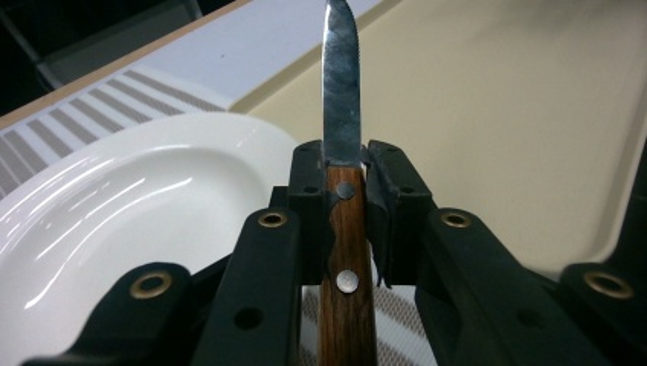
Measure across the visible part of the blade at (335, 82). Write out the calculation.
Real span: about 1.2 cm
Endpoints: (322, 83), (359, 82)
Apparent span = sqrt((359 - 322)^2 + (83 - 82)^2) = 37 px
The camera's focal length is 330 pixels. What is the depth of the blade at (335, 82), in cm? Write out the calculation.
Distance from the camera = focal length * real span / apparent span = 330 * 1.2 / 37 = 10.7 cm
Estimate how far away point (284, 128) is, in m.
0.266
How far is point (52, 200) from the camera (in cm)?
20.8
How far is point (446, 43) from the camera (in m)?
0.329
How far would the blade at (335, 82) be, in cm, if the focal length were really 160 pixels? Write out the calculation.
Distance from the camera = focal length * real span / apparent span = 160 * 1.2 / 37 = 5.2 cm
